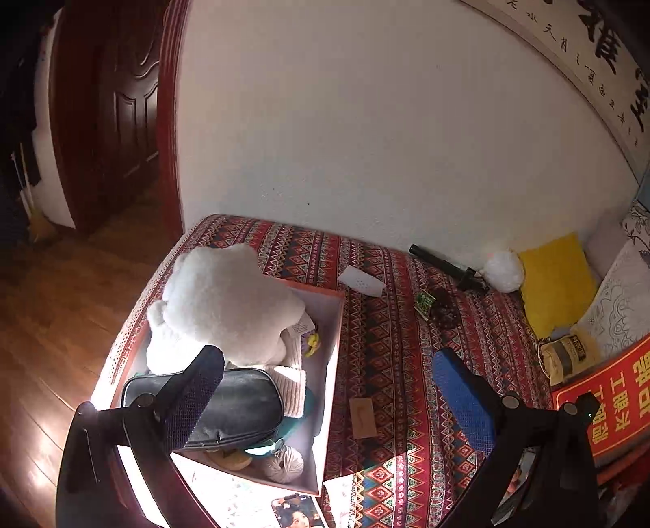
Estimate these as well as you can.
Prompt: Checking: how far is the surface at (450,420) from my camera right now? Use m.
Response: The depth is 0.442 metres.

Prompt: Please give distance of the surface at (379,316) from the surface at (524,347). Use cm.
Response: They're about 56.5 centimetres apart.

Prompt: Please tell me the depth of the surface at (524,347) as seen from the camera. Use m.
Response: 0.631 metres, roughly.

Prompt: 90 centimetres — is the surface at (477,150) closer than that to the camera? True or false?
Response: True

